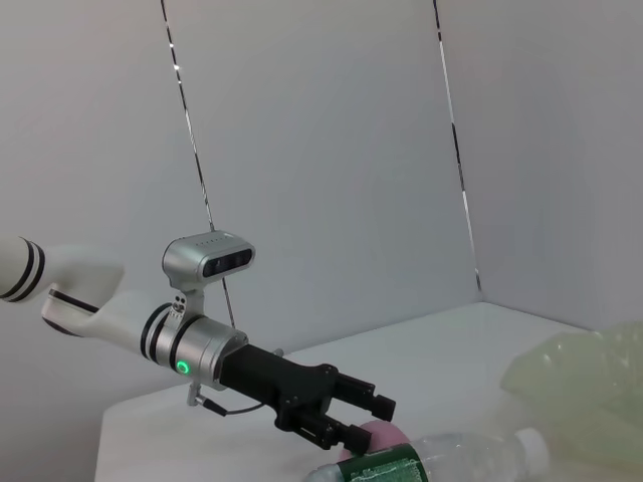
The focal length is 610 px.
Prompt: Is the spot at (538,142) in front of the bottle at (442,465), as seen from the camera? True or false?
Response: False

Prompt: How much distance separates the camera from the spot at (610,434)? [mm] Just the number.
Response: 436

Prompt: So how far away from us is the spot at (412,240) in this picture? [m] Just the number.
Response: 0.963

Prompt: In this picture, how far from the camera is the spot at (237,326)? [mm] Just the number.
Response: 902

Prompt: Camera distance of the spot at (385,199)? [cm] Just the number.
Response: 94.4

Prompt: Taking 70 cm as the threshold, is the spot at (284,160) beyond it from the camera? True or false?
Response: True

